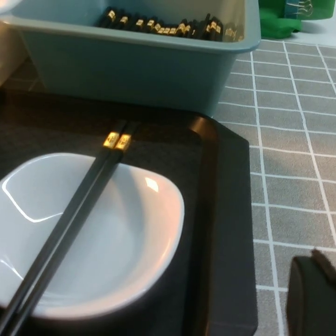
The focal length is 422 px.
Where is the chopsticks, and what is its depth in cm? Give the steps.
Location: (74, 219)
Edges: (55, 224), (76, 236)
Size in the image = √((76 - 55)² + (236 - 224)²) = 24 px
Real size ≈ 1.4 cm
Depth = focal length · real size / size in the image = 422 · 1.4 / 24 = 24.6 cm
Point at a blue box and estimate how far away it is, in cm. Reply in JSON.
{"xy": [140, 65], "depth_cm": 36.4}
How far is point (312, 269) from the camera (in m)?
0.10
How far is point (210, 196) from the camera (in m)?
0.31
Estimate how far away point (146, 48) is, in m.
0.35
